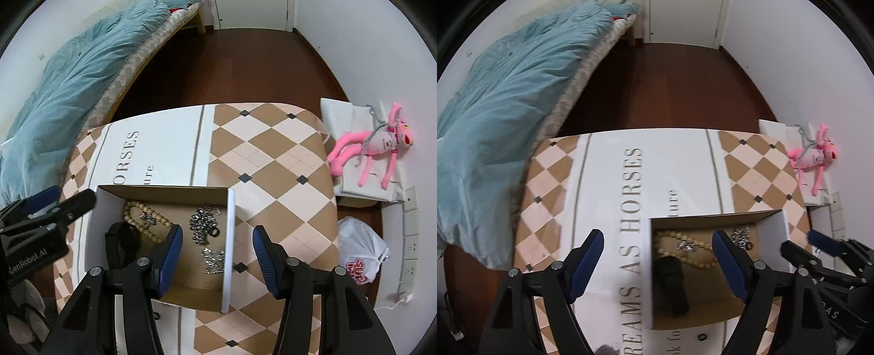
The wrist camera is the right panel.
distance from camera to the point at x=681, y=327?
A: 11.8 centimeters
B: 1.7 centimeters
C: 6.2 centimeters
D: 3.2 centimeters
A: 11.8 centimeters
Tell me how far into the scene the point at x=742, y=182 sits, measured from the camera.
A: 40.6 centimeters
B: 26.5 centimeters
B: 26.5 centimeters
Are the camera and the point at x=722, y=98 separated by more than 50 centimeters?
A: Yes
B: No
A: Yes
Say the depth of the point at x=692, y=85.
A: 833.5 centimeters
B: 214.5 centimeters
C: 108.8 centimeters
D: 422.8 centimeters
C: 108.8 centimeters
